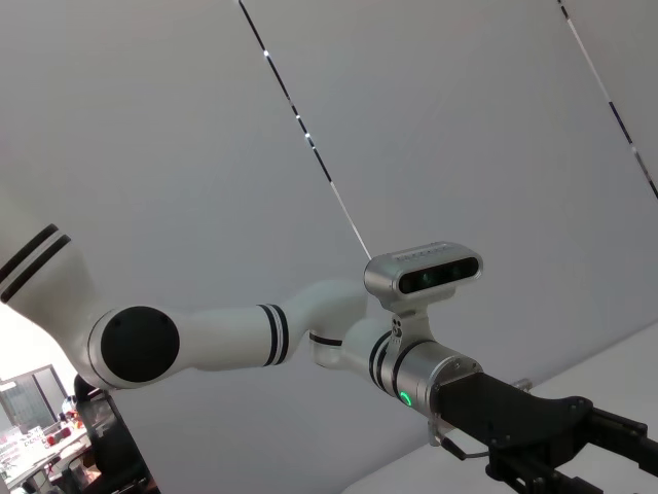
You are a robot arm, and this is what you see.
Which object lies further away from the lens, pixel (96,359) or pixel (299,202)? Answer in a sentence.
I think pixel (299,202).
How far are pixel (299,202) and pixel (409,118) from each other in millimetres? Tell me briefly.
About 194 mm.
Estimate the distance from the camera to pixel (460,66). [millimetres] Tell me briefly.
Depth: 872 mm.
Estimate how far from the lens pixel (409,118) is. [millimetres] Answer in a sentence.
That's 874 mm.
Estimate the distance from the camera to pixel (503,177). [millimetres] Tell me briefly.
Estimated at 877 mm.
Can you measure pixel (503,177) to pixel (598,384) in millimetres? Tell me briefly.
Looks like 300 mm.
